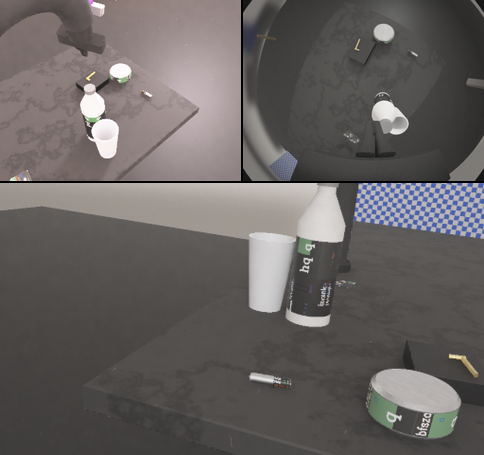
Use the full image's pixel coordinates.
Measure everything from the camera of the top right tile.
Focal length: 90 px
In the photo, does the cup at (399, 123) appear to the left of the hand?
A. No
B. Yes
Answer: A. No
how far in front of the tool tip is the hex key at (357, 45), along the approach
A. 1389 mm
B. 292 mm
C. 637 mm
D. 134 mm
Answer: B. 292 mm
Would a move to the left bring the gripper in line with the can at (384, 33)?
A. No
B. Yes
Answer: A. No
